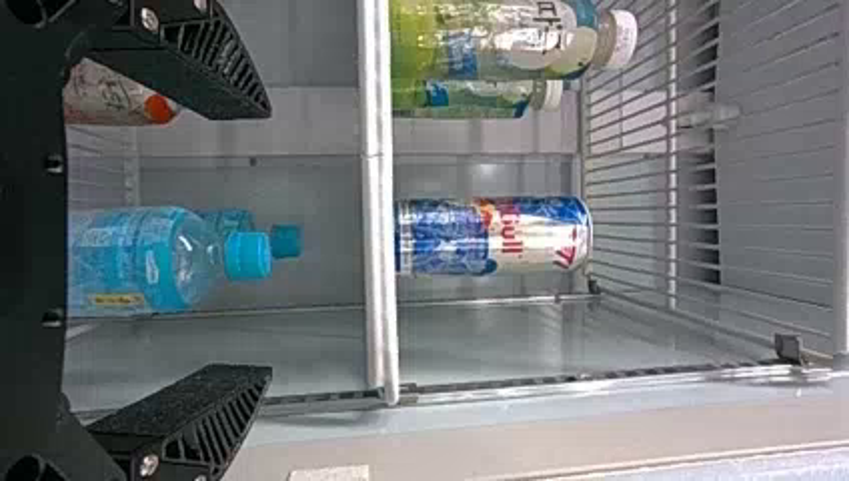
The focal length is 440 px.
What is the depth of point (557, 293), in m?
0.579
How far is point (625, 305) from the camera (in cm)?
50.7
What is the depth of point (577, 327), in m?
0.416
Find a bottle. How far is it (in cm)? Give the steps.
Pixel: (151, 259)
Edge pixels: (169, 207), (169, 311)
Apparent size = 311 - 207 = 104 px
Physical size ≈ 6.2 cm
Distance = focal length * physical size / apparent size = 440 * 6.2 / 104 = 26.2 cm
